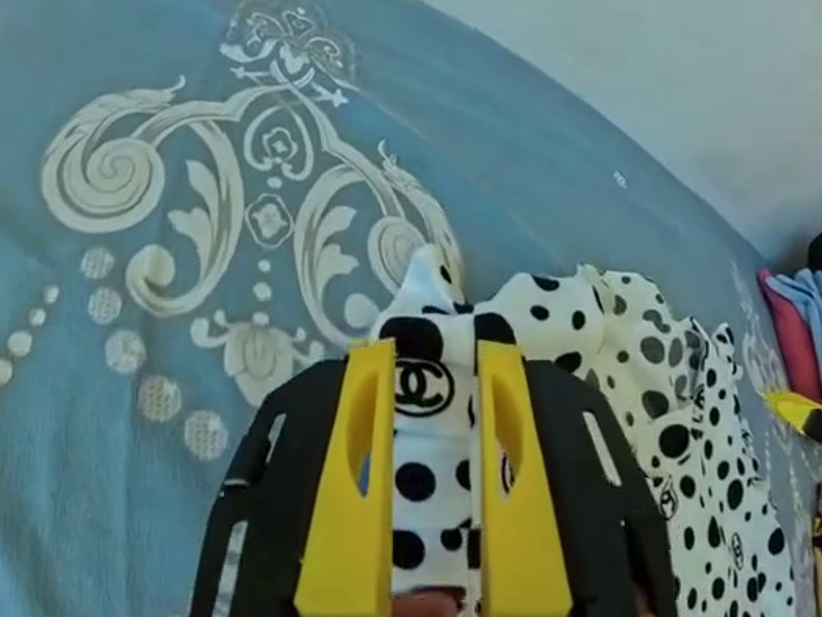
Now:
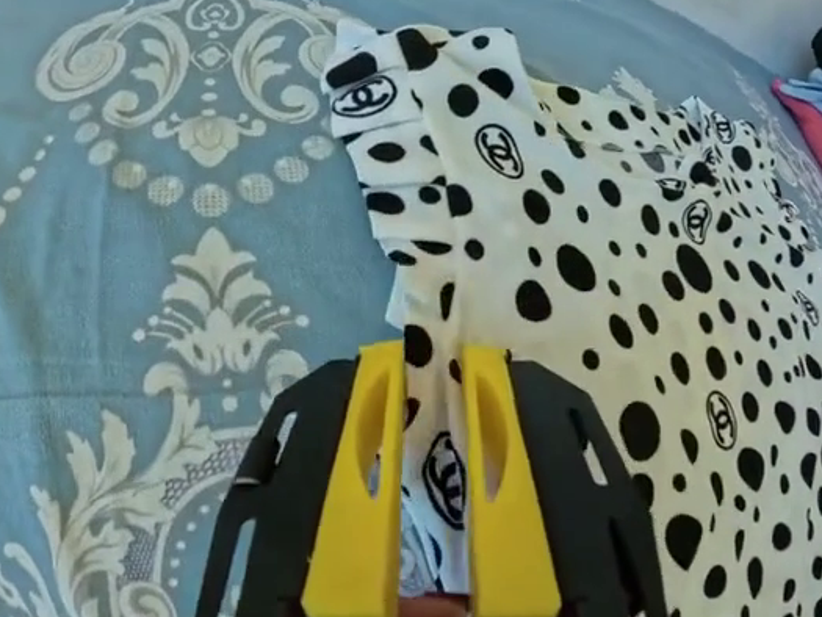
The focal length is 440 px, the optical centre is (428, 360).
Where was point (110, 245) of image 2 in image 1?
[137, 502]
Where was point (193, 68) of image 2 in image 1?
[246, 234]
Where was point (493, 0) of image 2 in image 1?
[553, 182]
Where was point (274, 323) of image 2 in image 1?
out of view
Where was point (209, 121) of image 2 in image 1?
[260, 333]
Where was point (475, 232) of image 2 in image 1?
hidden
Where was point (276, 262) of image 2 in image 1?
hidden
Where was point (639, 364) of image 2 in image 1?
out of view
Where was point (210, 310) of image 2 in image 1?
hidden
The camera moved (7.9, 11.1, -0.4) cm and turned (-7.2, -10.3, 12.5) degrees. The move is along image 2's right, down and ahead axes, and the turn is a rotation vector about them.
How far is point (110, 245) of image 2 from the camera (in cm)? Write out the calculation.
Match in image 1: (137, 502)
Lens distortion: too large to triangulate
Depth: about 17.4 cm
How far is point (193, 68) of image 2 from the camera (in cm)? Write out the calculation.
Match in image 1: (246, 234)
Lens distortion: too large to triangulate
Depth: about 21.8 cm
